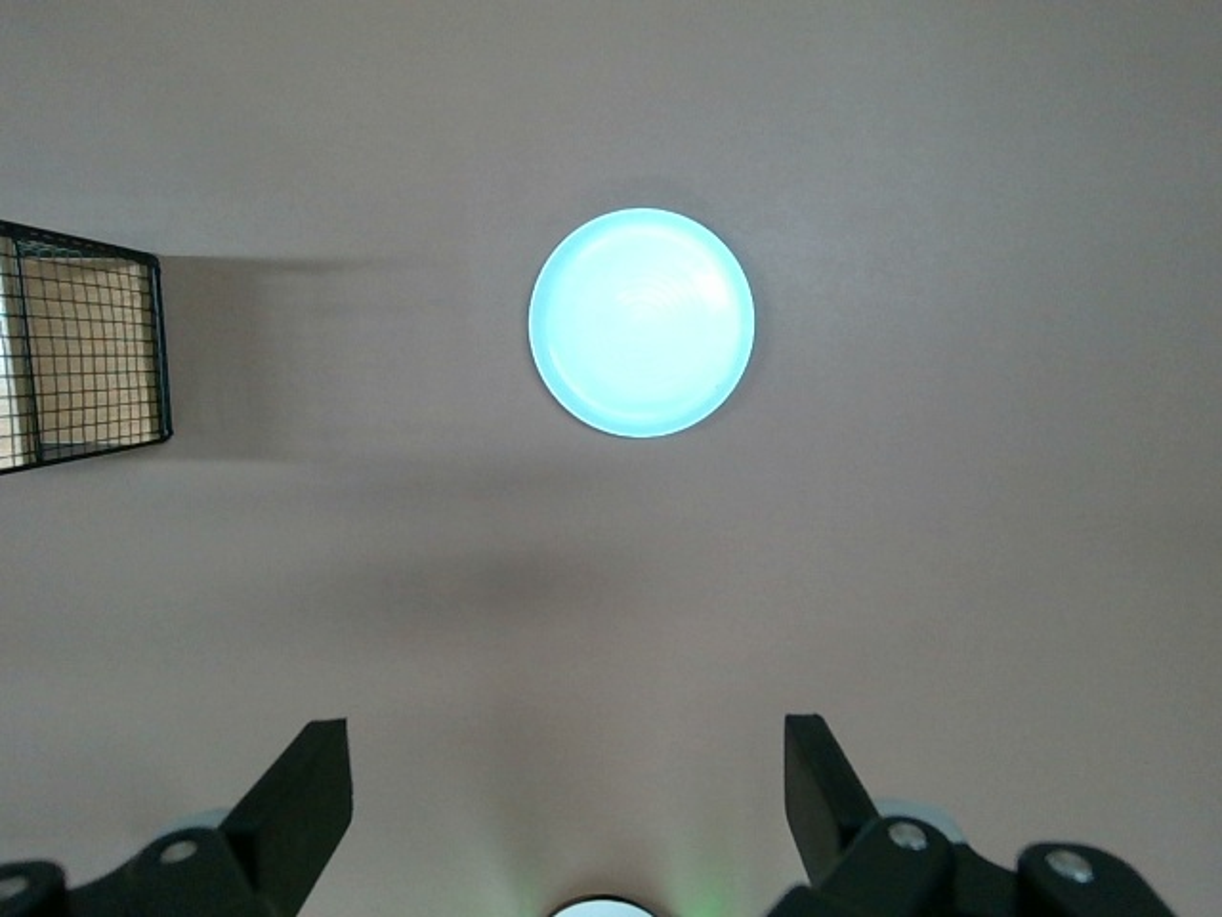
Q1. Let's figure out how wide the smooth round plate located at 642,314 is. Write numbers in words.
A1. One hundred eighty-four millimetres.

